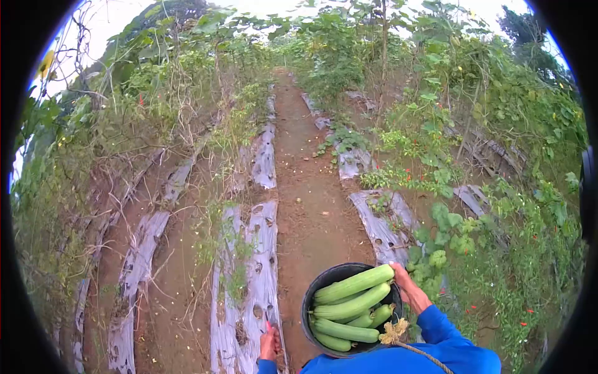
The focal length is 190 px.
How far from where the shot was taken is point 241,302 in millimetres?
1200

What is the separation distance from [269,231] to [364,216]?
0.914 metres

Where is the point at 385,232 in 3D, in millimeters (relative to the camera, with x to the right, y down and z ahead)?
(727, 327, 1570)

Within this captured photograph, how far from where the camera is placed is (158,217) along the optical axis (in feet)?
6.293

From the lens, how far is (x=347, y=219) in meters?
1.878

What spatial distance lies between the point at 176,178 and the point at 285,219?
75.84 inches

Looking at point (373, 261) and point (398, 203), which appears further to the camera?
point (398, 203)

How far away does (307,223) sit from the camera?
1910mm

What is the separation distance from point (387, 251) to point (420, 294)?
44.66 inches

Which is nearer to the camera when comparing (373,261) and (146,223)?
(373,261)

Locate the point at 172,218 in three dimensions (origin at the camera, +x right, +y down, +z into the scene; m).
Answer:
(-1.603, 0.283, 1.935)

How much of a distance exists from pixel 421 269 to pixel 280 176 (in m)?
1.975

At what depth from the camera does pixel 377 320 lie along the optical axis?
19.30 inches

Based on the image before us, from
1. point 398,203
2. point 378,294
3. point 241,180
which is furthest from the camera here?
point 241,180

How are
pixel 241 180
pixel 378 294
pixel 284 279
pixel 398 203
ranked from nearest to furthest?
pixel 378 294, pixel 284 279, pixel 398 203, pixel 241 180

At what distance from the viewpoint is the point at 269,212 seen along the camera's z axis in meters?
1.885

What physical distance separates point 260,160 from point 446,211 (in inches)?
89.91

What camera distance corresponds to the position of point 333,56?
99.82 inches

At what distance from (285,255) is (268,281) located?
12.19 inches

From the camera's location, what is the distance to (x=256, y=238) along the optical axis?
5.418ft

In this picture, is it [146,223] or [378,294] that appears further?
[146,223]

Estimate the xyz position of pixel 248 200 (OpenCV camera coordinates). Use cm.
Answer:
(-57.4, 5.4, 193.7)

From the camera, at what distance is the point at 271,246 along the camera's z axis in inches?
62.70
